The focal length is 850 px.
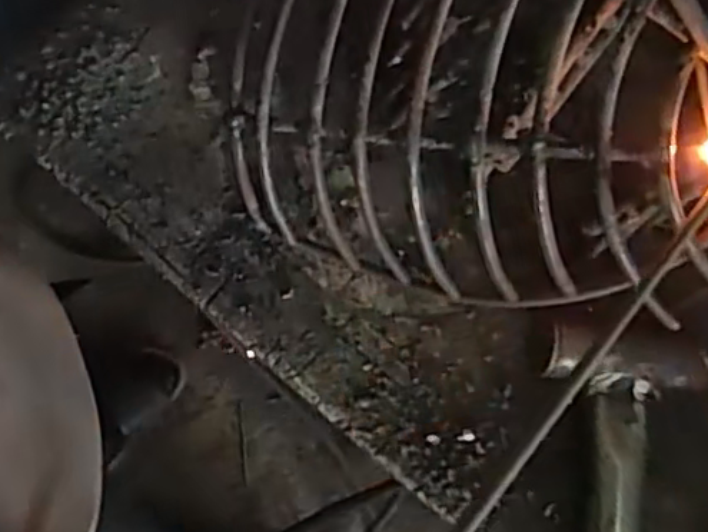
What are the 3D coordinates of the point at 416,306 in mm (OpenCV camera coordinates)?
(28, 18, 389)

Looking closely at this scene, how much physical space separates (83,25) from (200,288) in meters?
0.137

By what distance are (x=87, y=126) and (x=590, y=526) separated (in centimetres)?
27.8

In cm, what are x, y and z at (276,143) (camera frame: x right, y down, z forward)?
(-3.6, -5.7, 38.9)

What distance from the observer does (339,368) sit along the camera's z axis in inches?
14.88

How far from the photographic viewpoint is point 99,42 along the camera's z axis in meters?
0.386

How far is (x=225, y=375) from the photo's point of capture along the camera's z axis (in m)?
1.245

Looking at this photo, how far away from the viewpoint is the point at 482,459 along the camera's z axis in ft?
1.236

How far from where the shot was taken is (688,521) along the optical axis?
1.308 ft

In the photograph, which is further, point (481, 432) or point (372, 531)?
point (372, 531)

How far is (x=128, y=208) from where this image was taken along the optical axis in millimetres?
376

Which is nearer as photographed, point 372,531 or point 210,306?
point 210,306

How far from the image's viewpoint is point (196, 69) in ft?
1.286

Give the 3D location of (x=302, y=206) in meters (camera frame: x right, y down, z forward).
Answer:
(-0.024, -0.028, 0.390)

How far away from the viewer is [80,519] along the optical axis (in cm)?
34.5

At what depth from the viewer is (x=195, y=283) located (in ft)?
1.231

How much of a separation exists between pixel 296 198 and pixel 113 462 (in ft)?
2.968

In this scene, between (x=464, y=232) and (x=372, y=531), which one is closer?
(x=464, y=232)

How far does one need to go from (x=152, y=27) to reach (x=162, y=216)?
0.092 m

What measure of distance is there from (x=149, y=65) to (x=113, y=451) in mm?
895
